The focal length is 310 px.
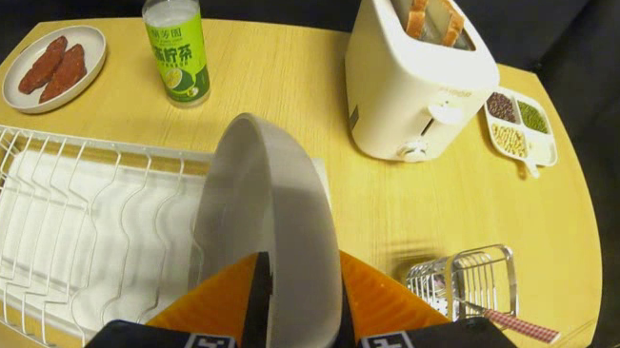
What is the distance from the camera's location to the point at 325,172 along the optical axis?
0.348 m

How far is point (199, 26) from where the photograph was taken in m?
0.268

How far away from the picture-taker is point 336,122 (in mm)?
386

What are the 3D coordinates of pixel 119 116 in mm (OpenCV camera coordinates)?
(-245, -77, 341)

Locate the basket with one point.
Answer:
(466,281)

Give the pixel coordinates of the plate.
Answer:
(275,223)

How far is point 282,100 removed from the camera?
39.0 centimetres

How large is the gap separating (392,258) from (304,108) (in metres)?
0.233

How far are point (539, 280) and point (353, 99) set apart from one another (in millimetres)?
382

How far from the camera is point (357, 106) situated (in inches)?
13.60

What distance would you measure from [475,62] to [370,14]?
13.3cm

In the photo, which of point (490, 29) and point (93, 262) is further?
point (490, 29)

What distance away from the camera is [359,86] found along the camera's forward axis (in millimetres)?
339

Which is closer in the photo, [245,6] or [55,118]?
[55,118]

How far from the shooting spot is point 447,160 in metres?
0.382

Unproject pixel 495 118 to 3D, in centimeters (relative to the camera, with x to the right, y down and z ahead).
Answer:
(28.3, -8.7, 40.8)

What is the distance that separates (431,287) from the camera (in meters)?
0.268

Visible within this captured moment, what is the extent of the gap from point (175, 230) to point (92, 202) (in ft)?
0.337

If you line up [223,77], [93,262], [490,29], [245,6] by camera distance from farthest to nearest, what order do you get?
[490,29]
[245,6]
[223,77]
[93,262]
